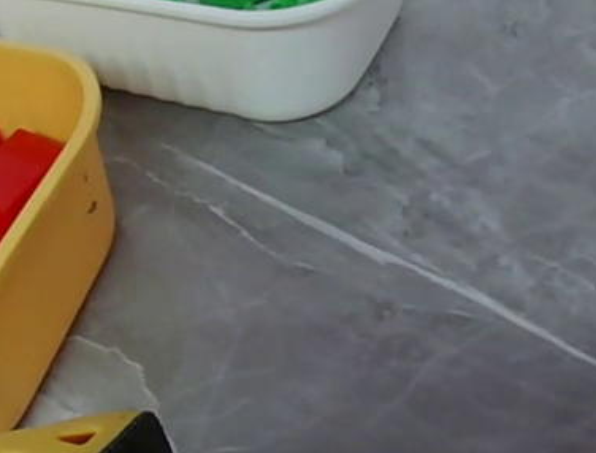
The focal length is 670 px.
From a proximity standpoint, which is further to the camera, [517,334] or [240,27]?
[240,27]

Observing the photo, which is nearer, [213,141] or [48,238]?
[48,238]

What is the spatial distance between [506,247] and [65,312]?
162 mm

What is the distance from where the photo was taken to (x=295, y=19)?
0.242 metres

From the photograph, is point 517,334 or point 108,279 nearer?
point 517,334

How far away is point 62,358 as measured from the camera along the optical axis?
0.228 meters

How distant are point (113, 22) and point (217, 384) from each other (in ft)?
0.519

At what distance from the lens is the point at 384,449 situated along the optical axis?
7.77 inches

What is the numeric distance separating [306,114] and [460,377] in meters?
0.139

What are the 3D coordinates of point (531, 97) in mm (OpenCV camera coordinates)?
(109, -60, 298)

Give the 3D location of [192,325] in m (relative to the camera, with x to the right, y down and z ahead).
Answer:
(-0.038, 0.035, 0.235)

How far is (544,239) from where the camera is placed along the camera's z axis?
0.243 meters

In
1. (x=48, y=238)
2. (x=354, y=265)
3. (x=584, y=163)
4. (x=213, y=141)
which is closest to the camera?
(x=48, y=238)

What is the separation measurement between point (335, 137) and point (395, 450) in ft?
0.476

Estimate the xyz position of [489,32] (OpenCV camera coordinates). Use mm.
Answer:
(100, -103, 336)

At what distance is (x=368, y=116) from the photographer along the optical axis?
0.299m

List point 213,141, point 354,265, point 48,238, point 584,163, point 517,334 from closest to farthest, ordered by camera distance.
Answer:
point 48,238 → point 517,334 → point 354,265 → point 584,163 → point 213,141

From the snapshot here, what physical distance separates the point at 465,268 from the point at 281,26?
114mm

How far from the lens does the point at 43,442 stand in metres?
0.090

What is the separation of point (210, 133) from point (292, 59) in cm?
5.9

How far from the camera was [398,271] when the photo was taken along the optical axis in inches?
9.51

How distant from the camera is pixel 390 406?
0.679 ft

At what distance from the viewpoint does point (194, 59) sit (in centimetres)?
27.4
